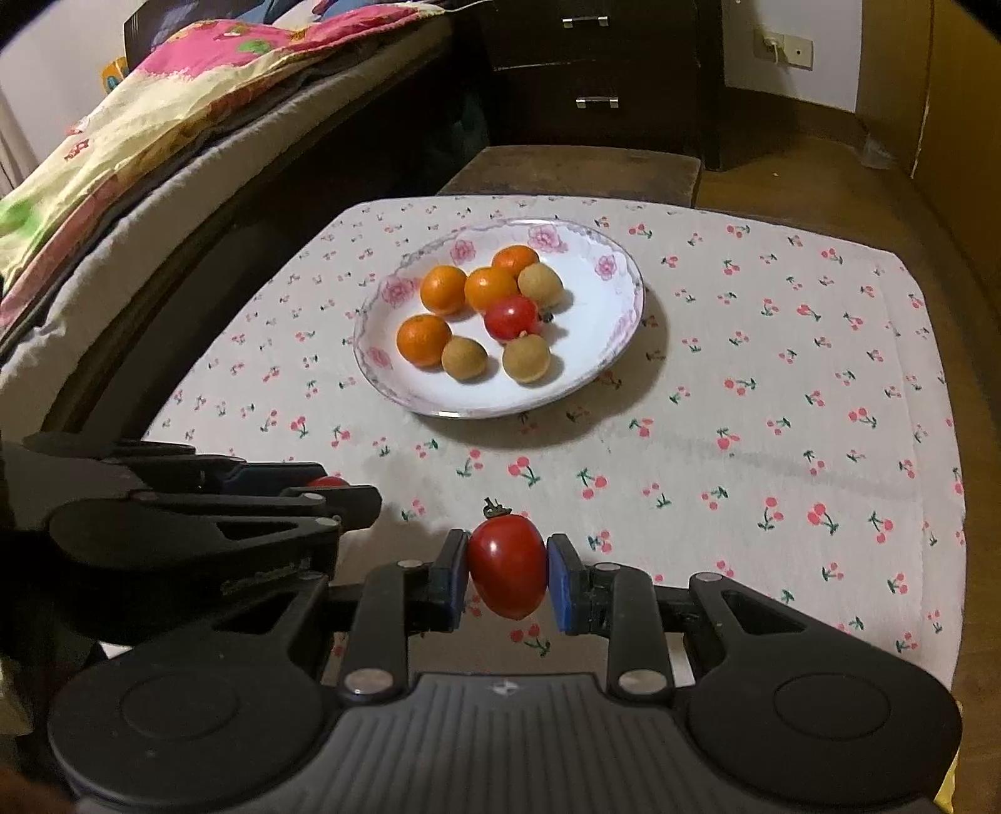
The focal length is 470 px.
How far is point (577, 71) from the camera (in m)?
0.772
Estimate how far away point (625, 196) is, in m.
0.407
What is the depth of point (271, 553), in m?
0.109
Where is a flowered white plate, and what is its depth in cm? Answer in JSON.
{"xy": [595, 320], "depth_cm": 28.8}
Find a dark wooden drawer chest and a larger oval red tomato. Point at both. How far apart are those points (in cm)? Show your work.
Dark wooden drawer chest: at (575, 72), depth ~ 77.3 cm
Larger oval red tomato: at (508, 566), depth ~ 13.6 cm
Difference across the image ~ 83.6 cm
Depth difference = 77.3 - 13.6 = 63.7 cm
Straight-line distance = sqrt(difference across the image**2 + depth difference**2) = sqrt(83.6**2 + 63.7**2) = 105.1 cm
